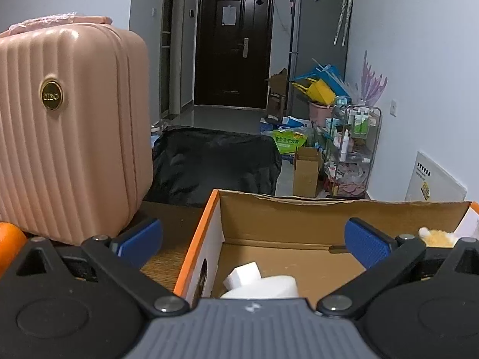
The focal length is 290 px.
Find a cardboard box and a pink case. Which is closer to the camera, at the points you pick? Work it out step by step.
Cardboard box: pixel (308, 159), depth ≈ 197.8 cm
Pink case: pixel (68, 173), depth ≈ 22.0 cm
Depths: 22.0 < 197.8
Closer: pink case
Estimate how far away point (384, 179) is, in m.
1.61
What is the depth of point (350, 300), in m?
0.06
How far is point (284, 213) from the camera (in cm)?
29.9
